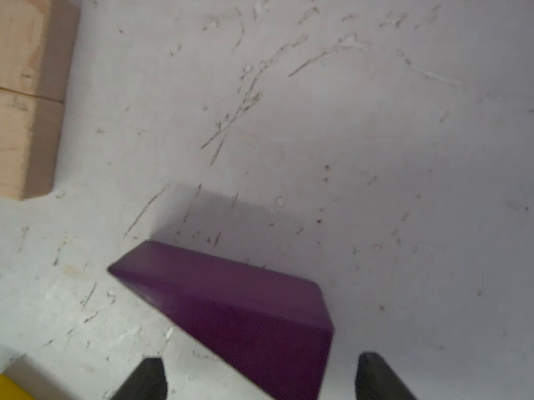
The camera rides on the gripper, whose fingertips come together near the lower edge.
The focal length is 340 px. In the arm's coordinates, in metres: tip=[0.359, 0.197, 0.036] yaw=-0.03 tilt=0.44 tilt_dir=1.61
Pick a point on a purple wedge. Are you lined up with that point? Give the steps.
Purple wedge: at (239, 319)
Going straight down, the gripper lands at: (259, 376)
Offset right in the image: about -0.005 m
Offset up in the image: about 0.019 m
Image right, in the arm's axes = (cos(yaw), sin(yaw)) = (cos(-0.03), sin(-0.03)) = (1.000, -0.030)
Image up, in the arm's axes = (-sin(yaw), cos(yaw)) = (0.030, 1.000)
Move = offset right * image right + offset up * image up = -0.005 * (1.000, -0.030) + 0.019 * (0.030, 1.000) = (-0.004, 0.019) m
Goal = tip + move = (0.359, 0.197) + (-0.004, 0.019) = (0.355, 0.216) m
Length of the move = sqrt((-0.004)^2 + 0.019^2) = 0.019 m
Lined up (within 0.02 m)? 0.019 < 0.02, so yes
